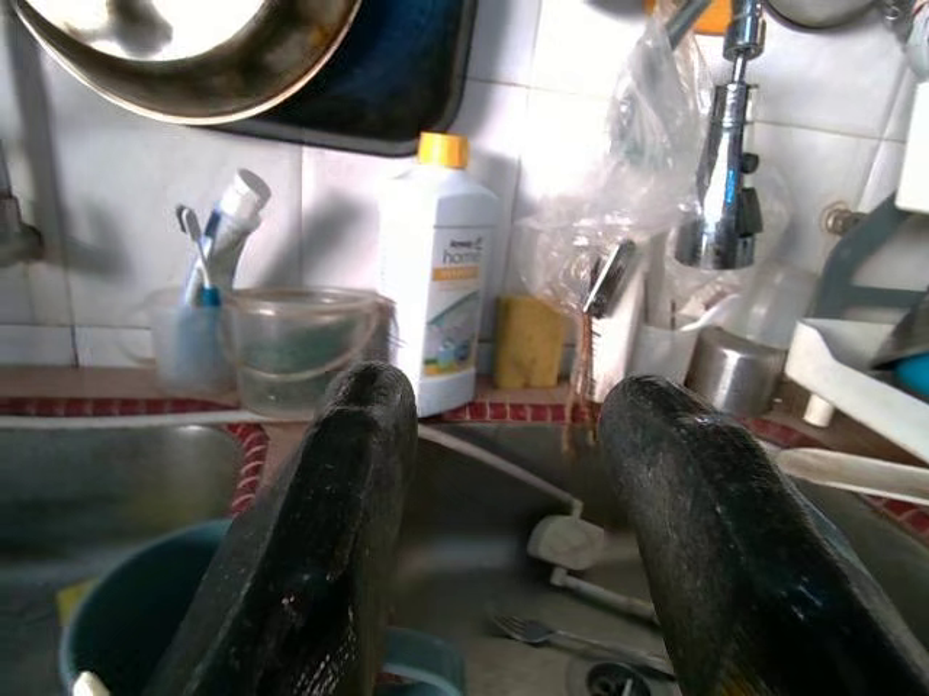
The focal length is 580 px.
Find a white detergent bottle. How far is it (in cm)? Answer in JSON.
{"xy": [440, 216], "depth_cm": 44.2}
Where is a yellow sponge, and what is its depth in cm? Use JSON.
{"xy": [530, 326], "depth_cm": 56.1}
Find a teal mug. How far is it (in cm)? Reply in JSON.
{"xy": [124, 624], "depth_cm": 18.7}
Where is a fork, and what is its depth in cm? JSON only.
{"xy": [530, 631], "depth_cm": 49.8}
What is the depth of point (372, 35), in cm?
42.8
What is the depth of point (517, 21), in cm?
50.1
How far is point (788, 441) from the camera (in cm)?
56.0
